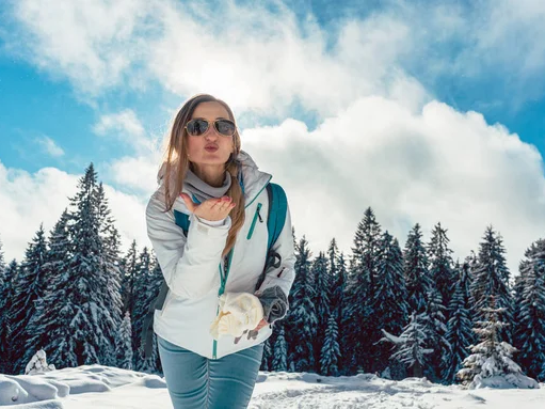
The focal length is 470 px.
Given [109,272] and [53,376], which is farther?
[109,272]

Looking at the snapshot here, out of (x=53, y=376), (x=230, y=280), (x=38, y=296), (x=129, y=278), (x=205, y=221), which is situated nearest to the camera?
(x=205, y=221)

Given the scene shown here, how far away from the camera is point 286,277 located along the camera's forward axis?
2335mm

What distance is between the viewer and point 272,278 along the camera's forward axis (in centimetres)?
230

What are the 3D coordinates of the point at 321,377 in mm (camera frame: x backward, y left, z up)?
(-18531, -1935, -6807)

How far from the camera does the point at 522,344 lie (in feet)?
102

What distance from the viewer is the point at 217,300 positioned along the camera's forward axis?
7.33 feet

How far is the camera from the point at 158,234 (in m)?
2.21

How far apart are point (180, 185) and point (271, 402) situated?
895cm

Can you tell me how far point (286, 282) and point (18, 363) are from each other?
1198 inches

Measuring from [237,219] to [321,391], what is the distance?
1182 cm

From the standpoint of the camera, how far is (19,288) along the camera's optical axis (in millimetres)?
31412

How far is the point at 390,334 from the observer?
3316cm

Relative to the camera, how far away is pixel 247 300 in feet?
6.78

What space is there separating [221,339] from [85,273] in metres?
26.3

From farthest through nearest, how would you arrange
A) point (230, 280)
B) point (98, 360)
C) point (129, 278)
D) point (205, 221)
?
1. point (129, 278)
2. point (98, 360)
3. point (230, 280)
4. point (205, 221)

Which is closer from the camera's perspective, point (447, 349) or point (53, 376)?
point (53, 376)

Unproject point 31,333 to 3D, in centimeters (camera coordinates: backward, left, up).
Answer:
(-2664, 1331, -713)

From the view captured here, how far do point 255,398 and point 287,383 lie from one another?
4.81 metres

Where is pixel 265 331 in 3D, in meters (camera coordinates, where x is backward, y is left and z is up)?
(-2.35, 0.04, -0.63)

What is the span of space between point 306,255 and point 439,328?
38.3ft

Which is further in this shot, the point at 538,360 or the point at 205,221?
the point at 538,360

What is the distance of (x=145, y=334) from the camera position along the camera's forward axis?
261 cm
